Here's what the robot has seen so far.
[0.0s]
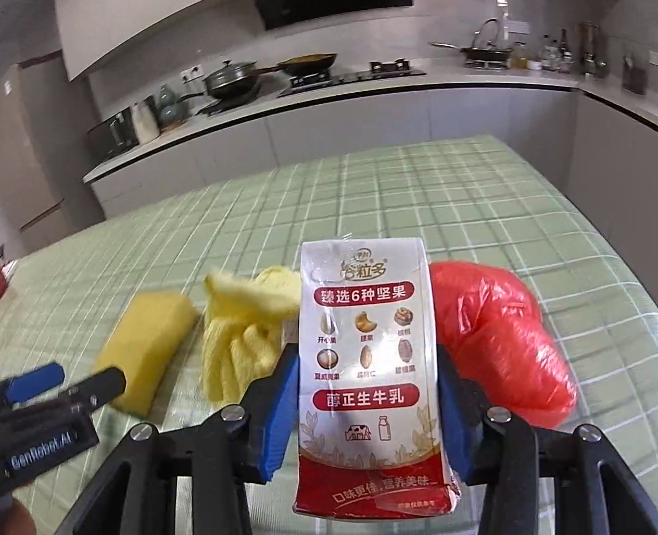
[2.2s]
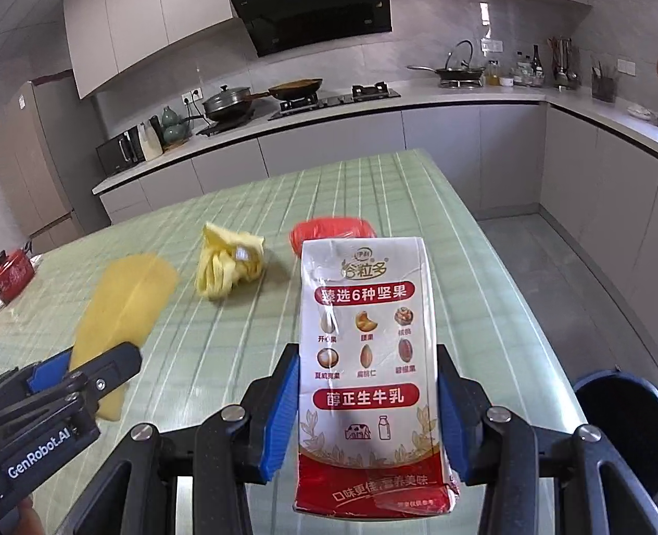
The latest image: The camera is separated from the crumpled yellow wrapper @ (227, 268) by 12.5 in.
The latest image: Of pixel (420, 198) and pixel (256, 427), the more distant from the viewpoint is pixel (420, 198).
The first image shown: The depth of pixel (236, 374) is 5.9 in.
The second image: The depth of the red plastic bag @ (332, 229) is 12.1 in.
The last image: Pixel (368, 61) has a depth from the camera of 68.7 in.
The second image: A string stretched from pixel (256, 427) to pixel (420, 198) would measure 15.7 in.
